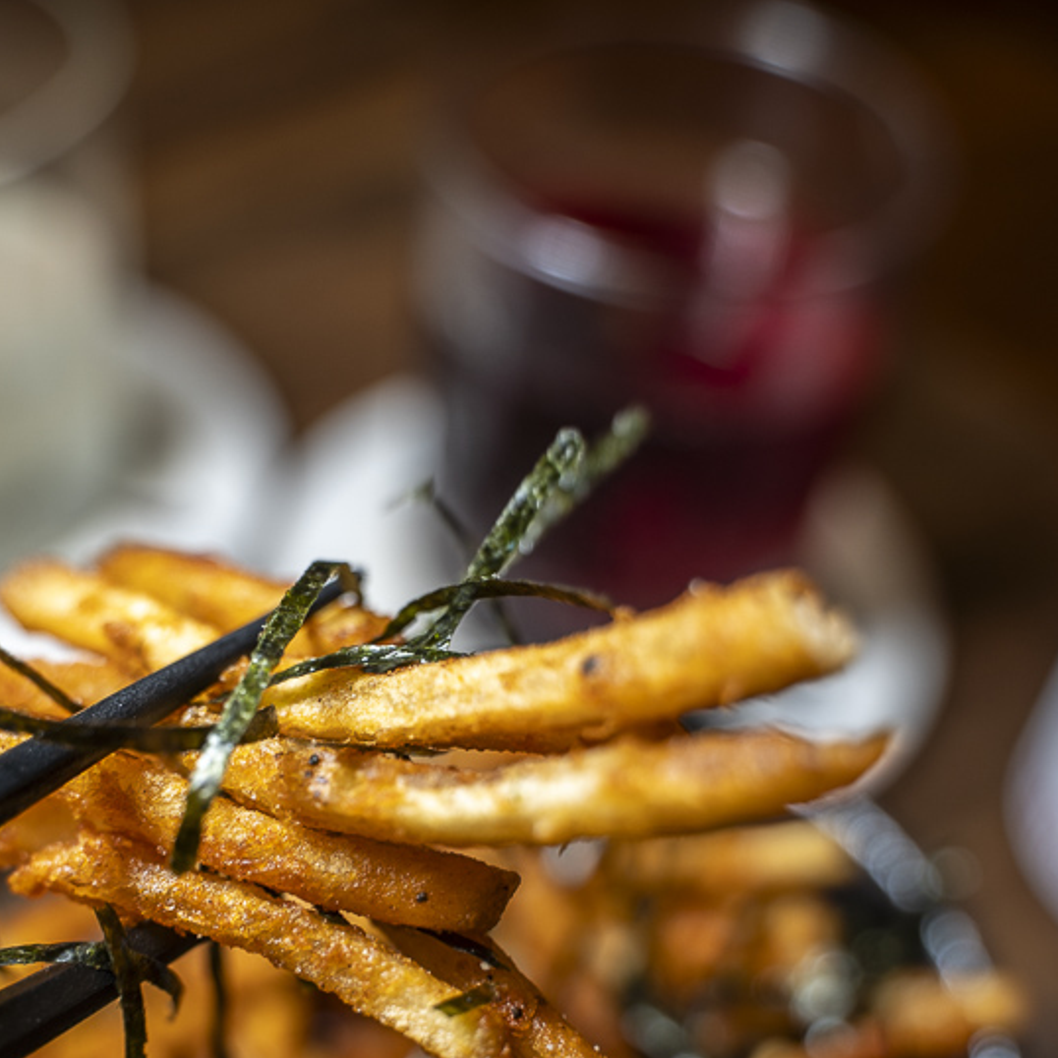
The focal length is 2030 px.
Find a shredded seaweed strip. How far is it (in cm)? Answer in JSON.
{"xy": [498, 557], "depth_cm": 19.9}
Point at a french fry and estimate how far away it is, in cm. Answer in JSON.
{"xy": [545, 787], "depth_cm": 16.9}
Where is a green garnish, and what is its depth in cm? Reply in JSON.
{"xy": [246, 706], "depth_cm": 18.1}
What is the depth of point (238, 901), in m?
0.18
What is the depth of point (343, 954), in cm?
18.3
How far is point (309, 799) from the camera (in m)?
0.18
